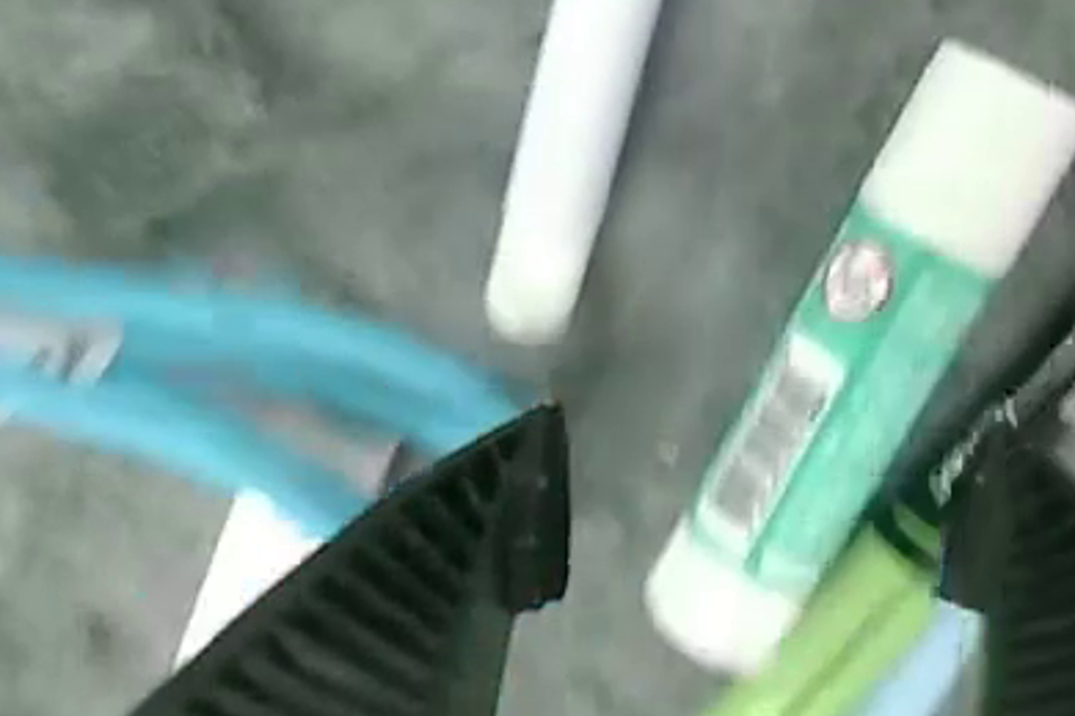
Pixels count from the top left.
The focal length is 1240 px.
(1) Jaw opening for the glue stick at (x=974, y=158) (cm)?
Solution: 1.9 cm.
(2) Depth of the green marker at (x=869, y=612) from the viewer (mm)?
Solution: 164 mm.
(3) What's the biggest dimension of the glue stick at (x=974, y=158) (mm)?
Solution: 84 mm.
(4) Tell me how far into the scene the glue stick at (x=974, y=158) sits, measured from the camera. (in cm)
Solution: 14.4 cm.
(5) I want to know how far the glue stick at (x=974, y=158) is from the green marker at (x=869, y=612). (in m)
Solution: 0.062 m.
